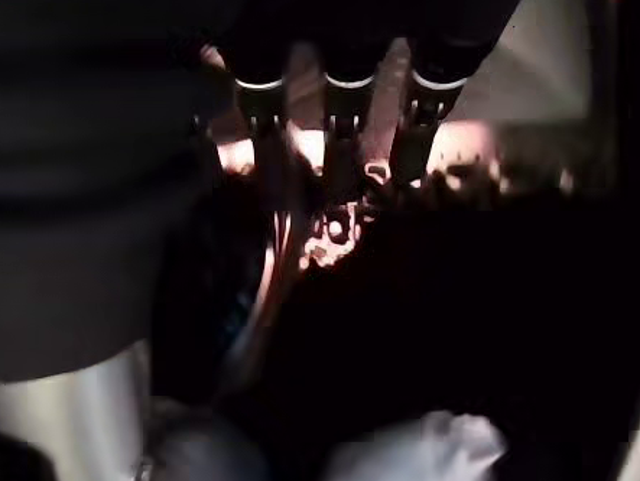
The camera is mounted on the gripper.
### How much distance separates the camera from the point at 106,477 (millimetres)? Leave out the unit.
76

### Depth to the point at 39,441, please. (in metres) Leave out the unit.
0.069

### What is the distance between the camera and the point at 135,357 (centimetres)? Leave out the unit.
7.2

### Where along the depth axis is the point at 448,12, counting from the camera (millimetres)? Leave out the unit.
78

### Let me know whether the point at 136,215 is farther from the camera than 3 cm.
Yes

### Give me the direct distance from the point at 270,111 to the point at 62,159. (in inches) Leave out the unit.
3.4

